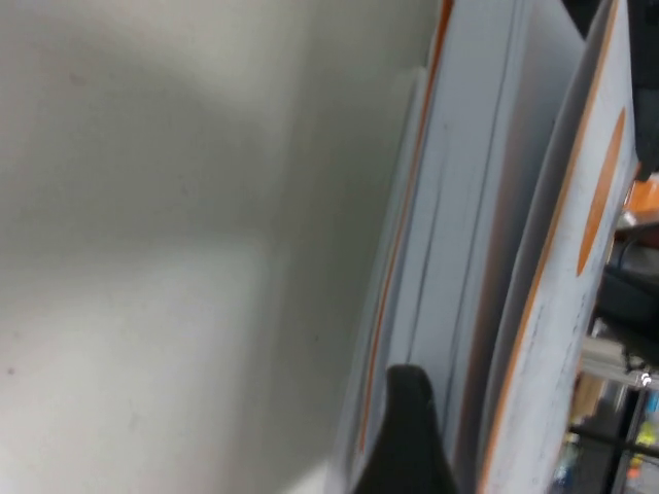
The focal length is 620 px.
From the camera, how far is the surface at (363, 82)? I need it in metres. About 0.18 m.
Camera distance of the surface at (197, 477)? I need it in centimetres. Approximately 14 cm.
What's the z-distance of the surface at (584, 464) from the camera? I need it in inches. Close to 77 in.
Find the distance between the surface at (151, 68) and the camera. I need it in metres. About 0.11 m.
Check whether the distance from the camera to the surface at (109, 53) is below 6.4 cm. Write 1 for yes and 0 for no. 0
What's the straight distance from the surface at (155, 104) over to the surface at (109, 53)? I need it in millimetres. Best guess: 13 mm.
